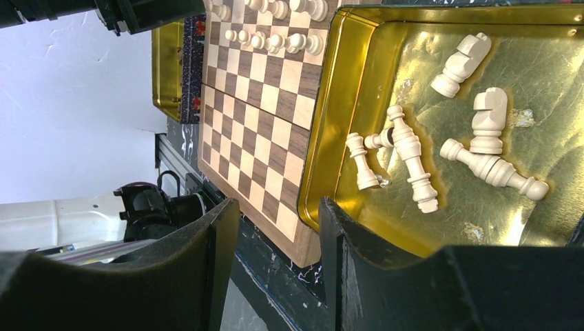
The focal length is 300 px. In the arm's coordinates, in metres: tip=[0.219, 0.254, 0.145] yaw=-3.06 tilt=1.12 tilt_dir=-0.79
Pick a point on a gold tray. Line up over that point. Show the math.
Gold tray: at (392, 44)
Going straight down, the gripper lands at: (405, 181)
Gap right in the picture ≈ -0.021 m
Gap up in the picture ≈ 0.103 m
Picture right, in the arm's axes = (cos(yaw), sin(yaw)) = (cos(-3.06), sin(-3.06)) = (-0.997, -0.082)
Picture up, in the arm's axes = (-sin(yaw), cos(yaw)) = (0.082, -0.997)
Move = gap right × picture right + gap up × picture up = -0.021 × (-0.997, -0.082) + 0.103 × (0.082, -0.997) = (0.029, -0.101) m
Goal = tip + move = (0.219, 0.254) + (0.029, -0.101) = (0.248, 0.153) m
Distance to move = √(0.029² + (-0.101)²) = 0.105 m
Already lined up (within 0.02 m)? 0.105 ≥ 0.02, so no
